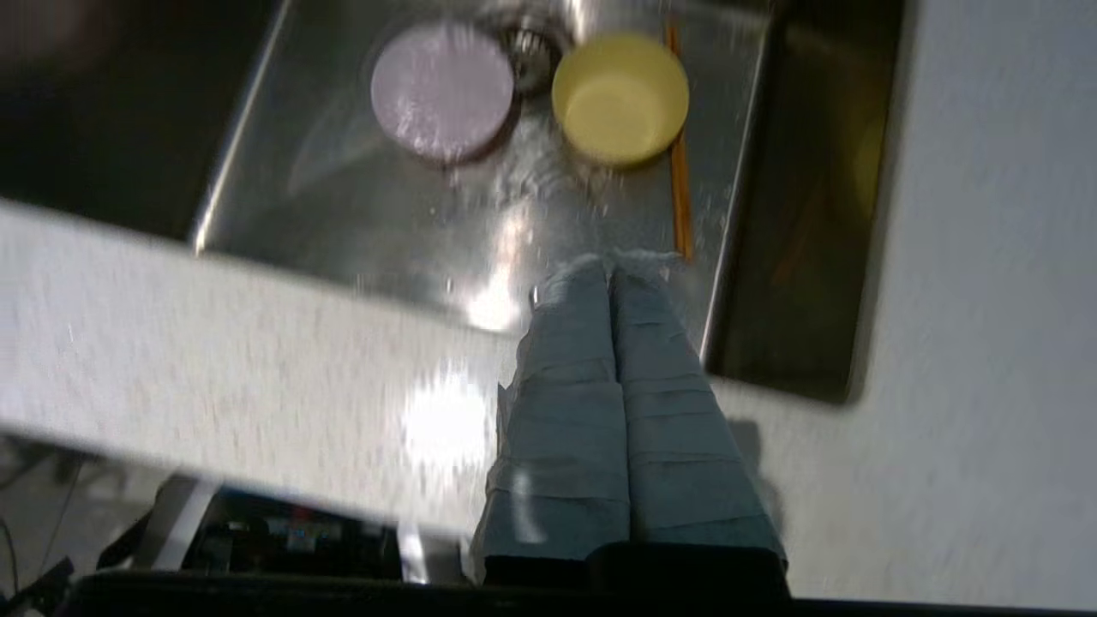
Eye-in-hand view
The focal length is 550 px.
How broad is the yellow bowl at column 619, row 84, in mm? ~119 millimeters
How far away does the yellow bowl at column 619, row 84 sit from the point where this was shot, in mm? ~519 millimeters
